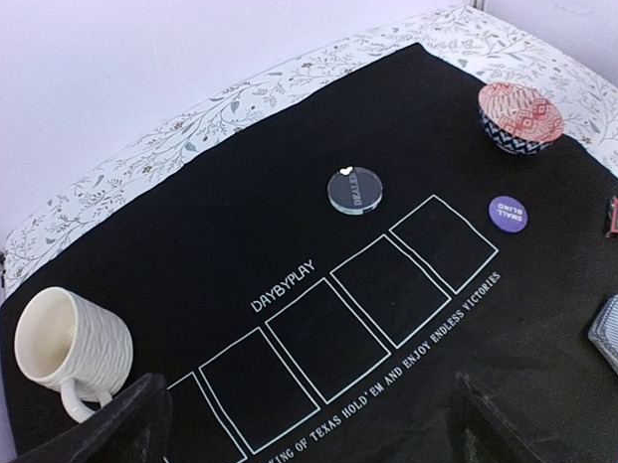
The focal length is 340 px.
Query: How far back from the lens is the point at (262, 174)? (Unit: millimetres) Roughly is fine.
Result: about 401 mm
Query: Would you say the point at (339, 215) is behind the point at (305, 47), depth-wise, from the camera's view? (Y/N)
Result: N
Query: Estimate the distance from the camera to the point at (272, 312). (Unit: millimetres) Roughly is fine.
Result: about 308 mm
Query: Does the camera see the point at (410, 279) from a shorter distance than the point at (129, 143)? (Y/N)
Result: Y
Query: depth from camera for the point at (491, 252)
(Unit: millimetres) Roughly is fine.
Result: about 310 mm
